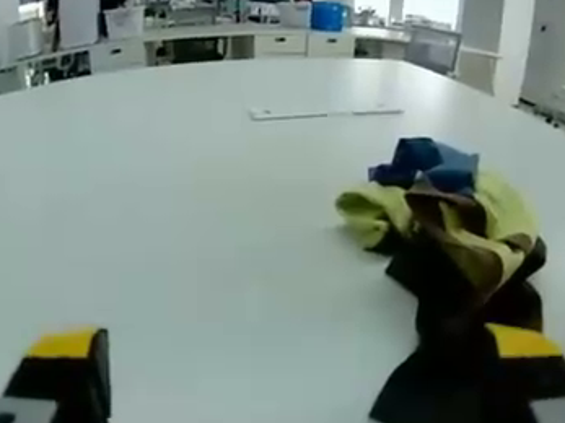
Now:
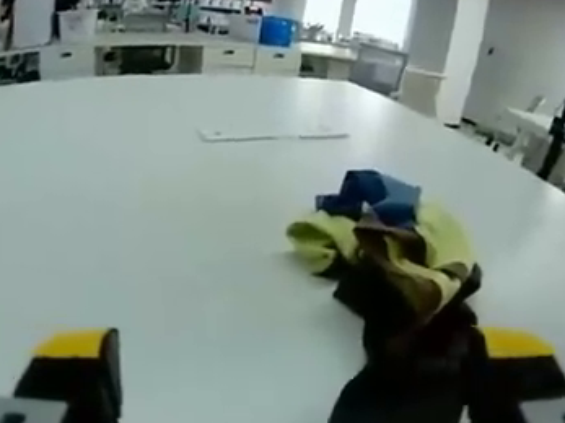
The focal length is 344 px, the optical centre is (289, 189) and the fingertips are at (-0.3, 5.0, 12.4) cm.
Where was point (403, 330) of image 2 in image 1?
[461, 309]
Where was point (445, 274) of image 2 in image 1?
[507, 245]
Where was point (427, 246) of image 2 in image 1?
[487, 215]
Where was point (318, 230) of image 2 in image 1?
[369, 200]
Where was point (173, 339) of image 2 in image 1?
[207, 322]
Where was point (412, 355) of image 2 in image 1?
[470, 337]
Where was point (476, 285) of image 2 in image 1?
[540, 261]
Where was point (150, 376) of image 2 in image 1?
[179, 362]
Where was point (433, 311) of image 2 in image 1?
[494, 287]
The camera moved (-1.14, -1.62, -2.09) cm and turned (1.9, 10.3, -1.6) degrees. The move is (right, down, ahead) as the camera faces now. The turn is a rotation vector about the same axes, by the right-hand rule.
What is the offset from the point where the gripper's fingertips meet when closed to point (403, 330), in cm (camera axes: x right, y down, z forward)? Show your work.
In image 1: (461, 309)
Lens distortion: too large to triangulate
Depth by eye ≈ 22.5 cm
Right of the camera ≈ 8.3 cm
Down from the camera ≈ 10.3 cm
From the fingertips = (right, down, depth) - fingertips = (8.3, 10.3, 22.5) - (-0.3, 5.0, 12.4) = (8.6, 5.3, 10.1) cm
Between the fingers? no
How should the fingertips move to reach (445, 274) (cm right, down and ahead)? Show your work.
In image 1: (507, 245)
Lens distortion: too large to triangulate
Depth by eye ≈ 23.6 cm
Right of the camera ≈ 11.8 cm
Down from the camera ≈ 6.4 cm
From the fingertips = (right, down, depth) - fingertips = (11.8, 6.4, 23.6) - (-0.3, 5.0, 12.4) = (12.1, 1.4, 11.2) cm
Between the fingers? no
